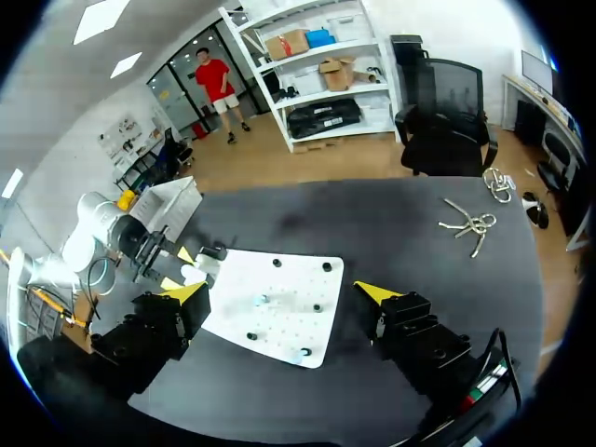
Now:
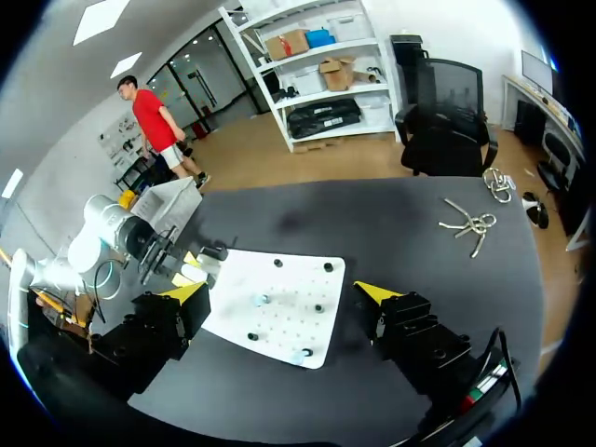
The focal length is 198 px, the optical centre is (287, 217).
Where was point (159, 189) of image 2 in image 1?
[159, 189]
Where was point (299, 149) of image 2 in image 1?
[299, 149]
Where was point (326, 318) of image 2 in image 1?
[325, 317]
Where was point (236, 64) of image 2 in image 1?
[236, 64]
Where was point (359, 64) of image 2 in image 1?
[359, 64]
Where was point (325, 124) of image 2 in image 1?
[325, 124]
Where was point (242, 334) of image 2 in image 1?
[241, 334]
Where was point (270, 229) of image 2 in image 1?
[269, 229]
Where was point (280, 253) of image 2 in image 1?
[279, 253]
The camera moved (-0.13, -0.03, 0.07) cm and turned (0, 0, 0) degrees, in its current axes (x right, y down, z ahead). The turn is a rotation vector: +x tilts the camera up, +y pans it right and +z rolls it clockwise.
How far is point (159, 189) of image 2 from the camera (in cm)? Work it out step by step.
In image 1: (159, 189)
Lens distortion: too large to triangulate
Depth ≈ 64.2 cm
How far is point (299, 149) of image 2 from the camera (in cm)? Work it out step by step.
In image 1: (299, 149)
Lens distortion: small
With the camera's turn undone = (299, 149) rotated by (0, 0, 0) degrees = (299, 149)
Shift in x = 299 - 299 = 0 px, too small to triangulate
Depth ≈ 201.5 cm
